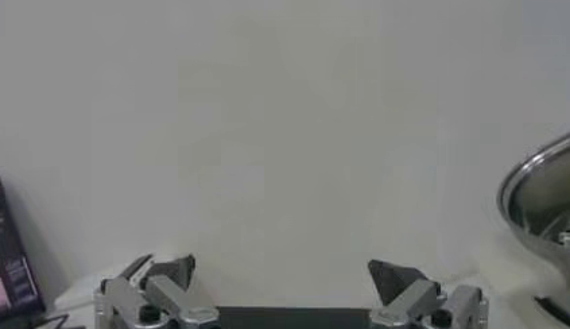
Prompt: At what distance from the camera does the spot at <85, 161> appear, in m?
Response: 0.73 m

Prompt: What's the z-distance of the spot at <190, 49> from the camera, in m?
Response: 0.67 m

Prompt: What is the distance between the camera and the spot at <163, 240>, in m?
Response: 0.74 m

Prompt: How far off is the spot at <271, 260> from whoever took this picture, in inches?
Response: 29 in

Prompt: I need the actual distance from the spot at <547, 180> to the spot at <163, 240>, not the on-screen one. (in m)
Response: 0.56 m

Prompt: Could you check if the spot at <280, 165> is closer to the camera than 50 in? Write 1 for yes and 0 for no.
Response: 1

